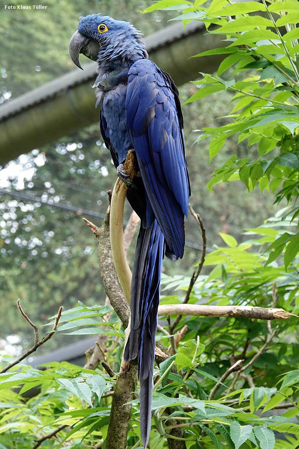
Looking at the thin twig near (199, 266) and point (6, 382), what sits nearer the lens is point (6, 382).
Of point (37, 96) and the dead branch near (119, 230), the one with the larger depth is point (37, 96).
Of point (242, 324) and point (141, 302), the one nearer the lens is point (141, 302).
